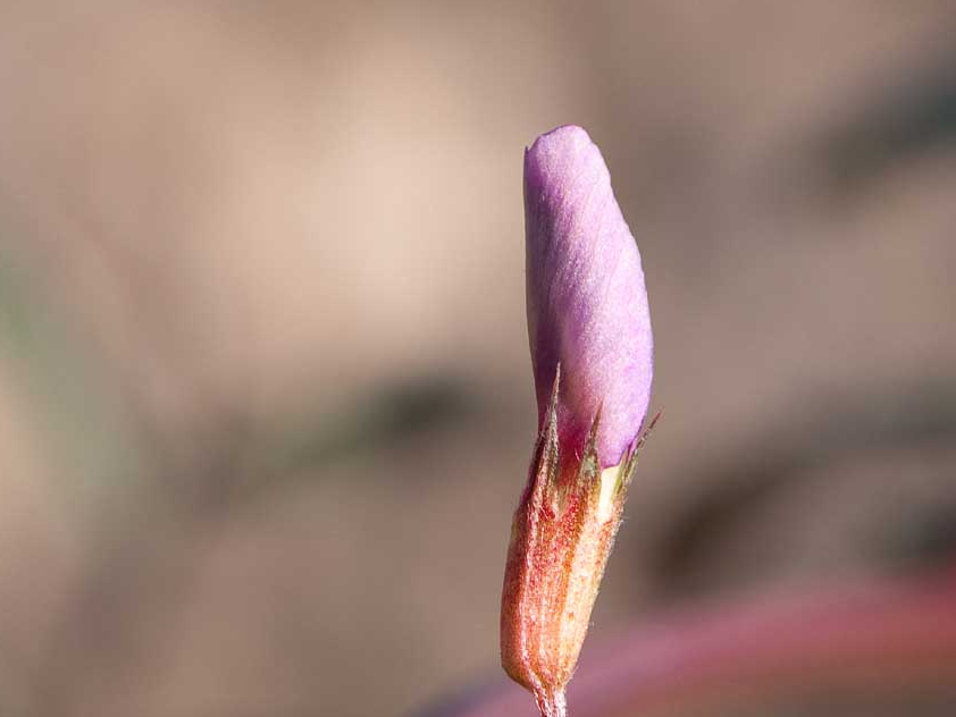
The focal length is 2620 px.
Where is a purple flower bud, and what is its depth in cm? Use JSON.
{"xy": [575, 406], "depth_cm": 5.2}
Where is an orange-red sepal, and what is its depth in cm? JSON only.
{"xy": [556, 558], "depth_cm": 5.4}
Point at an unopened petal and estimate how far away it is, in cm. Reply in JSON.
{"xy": [584, 298], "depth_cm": 5.0}
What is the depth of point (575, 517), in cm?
5.4
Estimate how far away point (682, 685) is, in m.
0.08
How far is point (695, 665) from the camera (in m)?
0.08
